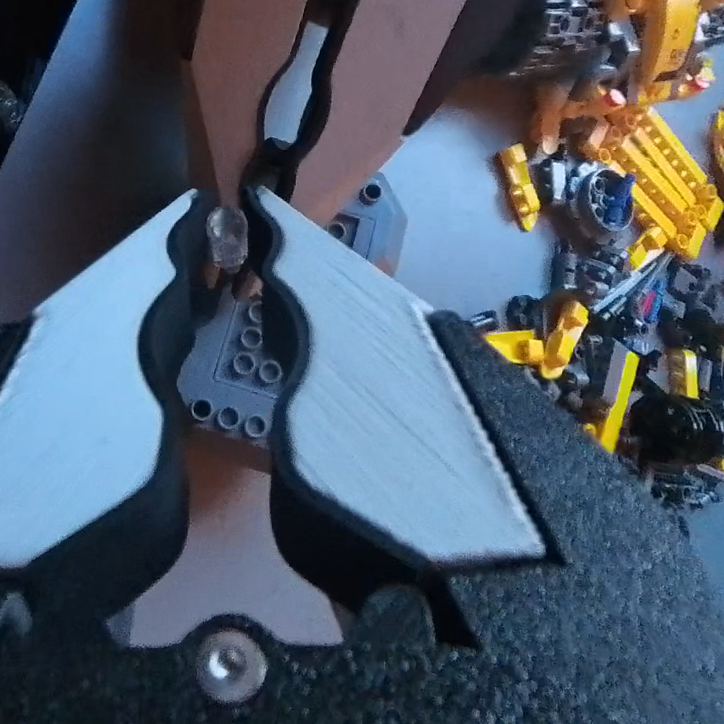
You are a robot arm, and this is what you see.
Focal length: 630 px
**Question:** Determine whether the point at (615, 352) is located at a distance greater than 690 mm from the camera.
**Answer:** No

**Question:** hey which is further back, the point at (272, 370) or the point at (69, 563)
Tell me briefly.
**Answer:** The point at (272, 370) is the more distant one.

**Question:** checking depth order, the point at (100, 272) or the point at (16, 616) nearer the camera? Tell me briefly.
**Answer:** It's the point at (16, 616).

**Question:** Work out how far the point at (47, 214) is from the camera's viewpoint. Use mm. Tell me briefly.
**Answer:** I'd say 183 mm.

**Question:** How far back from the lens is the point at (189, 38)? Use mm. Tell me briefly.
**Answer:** Roughly 139 mm.

